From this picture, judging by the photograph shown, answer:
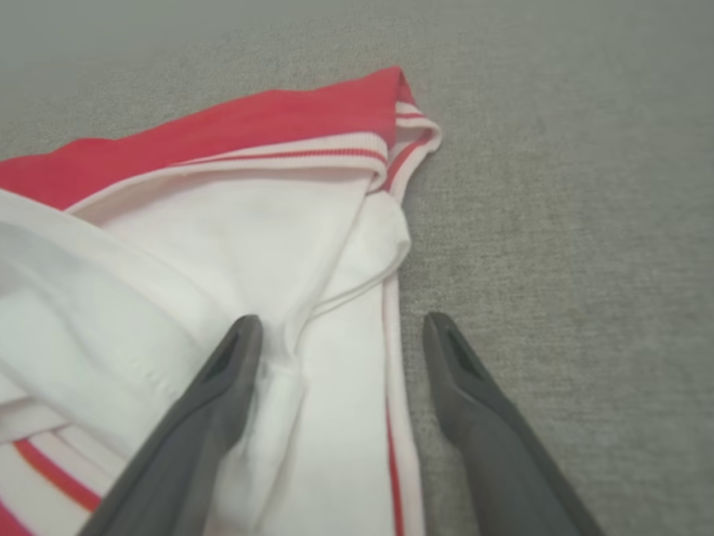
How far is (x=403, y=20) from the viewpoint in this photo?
21.1cm

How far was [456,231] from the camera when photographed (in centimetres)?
11.2

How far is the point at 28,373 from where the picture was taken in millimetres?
91

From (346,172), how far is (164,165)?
2.45 inches

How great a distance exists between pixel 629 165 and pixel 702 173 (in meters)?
0.018

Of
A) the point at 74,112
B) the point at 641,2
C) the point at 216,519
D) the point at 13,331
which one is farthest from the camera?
the point at 74,112

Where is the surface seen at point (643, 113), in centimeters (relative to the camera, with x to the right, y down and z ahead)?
(8.9, -4.8, 13.0)

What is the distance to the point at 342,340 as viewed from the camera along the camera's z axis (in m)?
0.097

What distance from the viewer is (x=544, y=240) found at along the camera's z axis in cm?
10.6

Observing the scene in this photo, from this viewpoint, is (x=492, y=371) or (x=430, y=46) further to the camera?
(x=430, y=46)

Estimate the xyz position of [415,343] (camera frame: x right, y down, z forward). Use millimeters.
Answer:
(14, 18, 98)

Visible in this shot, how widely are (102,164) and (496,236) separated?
0.453 ft

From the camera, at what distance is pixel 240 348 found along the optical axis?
88 millimetres

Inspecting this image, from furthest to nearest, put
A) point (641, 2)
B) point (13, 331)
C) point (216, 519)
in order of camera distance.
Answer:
point (641, 2), point (13, 331), point (216, 519)

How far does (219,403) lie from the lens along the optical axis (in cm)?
7.5

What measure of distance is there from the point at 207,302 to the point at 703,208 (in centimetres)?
12.9

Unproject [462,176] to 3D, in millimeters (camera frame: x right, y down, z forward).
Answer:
(32, -27, 125)

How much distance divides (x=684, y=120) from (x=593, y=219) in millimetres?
53

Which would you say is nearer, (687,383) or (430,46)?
(687,383)

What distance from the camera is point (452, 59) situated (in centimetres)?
17.2

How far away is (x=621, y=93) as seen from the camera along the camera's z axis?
0.454ft

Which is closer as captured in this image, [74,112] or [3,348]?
[3,348]

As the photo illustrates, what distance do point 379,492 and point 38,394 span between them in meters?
0.083
